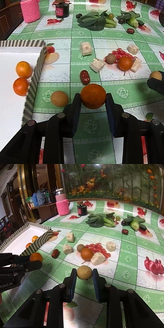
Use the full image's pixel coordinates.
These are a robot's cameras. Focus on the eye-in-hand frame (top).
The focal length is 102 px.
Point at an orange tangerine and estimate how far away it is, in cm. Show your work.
Location: (93, 96)
Opposite edges: (90, 83), (96, 109)
Span in pixels = √((96 − 90)² + (109 − 83)²) = 27 px
True span ≈ 3.0 cm
Distance = focal length × true span ÷ span in pixels = 102 × 3.0 ÷ 27 = 11.3 cm
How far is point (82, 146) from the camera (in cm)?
11.4
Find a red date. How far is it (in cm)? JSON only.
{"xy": [84, 76], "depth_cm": 17.6}
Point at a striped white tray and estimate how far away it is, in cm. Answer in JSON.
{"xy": [35, 80], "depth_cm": 15.2}
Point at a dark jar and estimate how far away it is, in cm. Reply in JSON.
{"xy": [61, 9], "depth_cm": 32.7}
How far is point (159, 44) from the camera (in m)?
0.326
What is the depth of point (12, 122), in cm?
11.0
